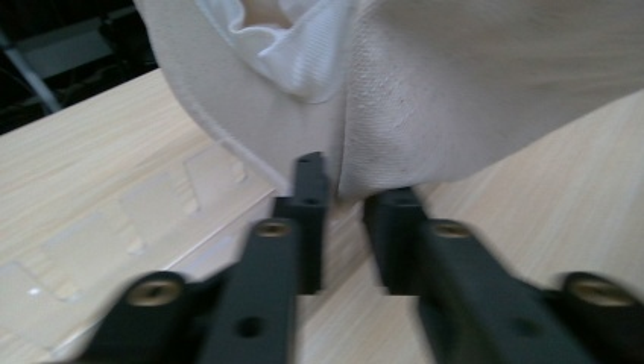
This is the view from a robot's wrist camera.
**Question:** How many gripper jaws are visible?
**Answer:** two

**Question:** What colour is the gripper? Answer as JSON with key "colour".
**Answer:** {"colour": "black"}

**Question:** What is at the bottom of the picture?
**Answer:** black gripper jaws

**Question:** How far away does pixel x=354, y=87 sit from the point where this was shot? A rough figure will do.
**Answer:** about 82 mm

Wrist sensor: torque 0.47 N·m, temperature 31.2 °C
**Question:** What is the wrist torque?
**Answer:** 0.47 N·m

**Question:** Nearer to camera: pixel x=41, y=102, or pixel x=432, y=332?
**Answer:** pixel x=432, y=332

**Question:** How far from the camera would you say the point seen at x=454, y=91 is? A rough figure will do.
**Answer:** about 84 mm

